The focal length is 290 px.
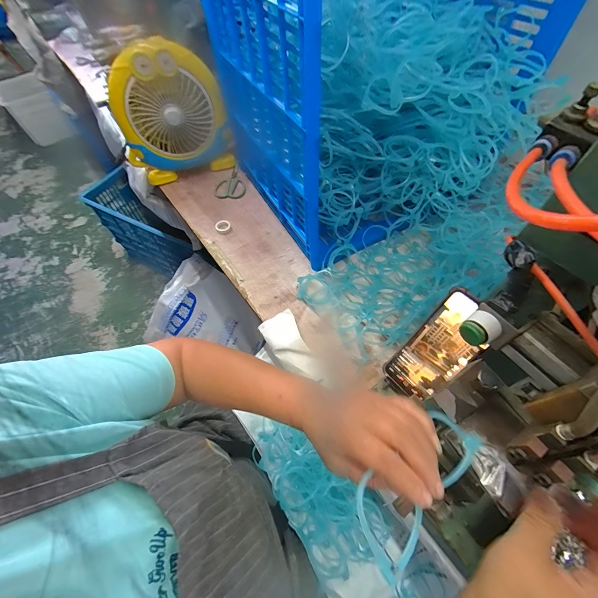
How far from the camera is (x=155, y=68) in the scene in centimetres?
59.0

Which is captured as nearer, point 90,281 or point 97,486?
point 97,486

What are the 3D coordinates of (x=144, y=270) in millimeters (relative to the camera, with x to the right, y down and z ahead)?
(-848, -157, 1582)

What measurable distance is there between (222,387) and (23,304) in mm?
1734

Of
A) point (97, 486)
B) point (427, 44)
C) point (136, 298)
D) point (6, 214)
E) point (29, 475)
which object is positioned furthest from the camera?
point (6, 214)

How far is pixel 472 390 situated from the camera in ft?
0.91

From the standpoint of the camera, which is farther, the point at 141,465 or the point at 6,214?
the point at 6,214

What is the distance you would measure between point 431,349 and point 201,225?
0.57 metres

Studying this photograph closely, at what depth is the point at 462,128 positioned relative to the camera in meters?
0.47

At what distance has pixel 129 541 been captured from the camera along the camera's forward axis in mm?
191

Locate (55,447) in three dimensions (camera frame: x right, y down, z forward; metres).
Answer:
(-0.163, 0.099, 0.194)

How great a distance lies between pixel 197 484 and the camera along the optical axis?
244 mm

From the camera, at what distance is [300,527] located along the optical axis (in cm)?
46.4

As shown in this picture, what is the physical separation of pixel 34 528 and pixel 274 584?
7.34 inches

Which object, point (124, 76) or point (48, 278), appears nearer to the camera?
point (124, 76)

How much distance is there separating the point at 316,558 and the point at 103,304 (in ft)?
4.81

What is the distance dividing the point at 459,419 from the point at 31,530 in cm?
32.4

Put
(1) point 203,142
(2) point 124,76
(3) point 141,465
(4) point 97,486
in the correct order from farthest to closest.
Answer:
(1) point 203,142 → (2) point 124,76 → (3) point 141,465 → (4) point 97,486

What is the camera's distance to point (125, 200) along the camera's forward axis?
151.8cm

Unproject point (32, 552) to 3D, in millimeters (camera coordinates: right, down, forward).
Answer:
(-147, 140, 159)

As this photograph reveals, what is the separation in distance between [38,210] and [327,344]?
2201 mm

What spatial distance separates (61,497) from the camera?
7.23 inches

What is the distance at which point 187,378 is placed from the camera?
1.101ft
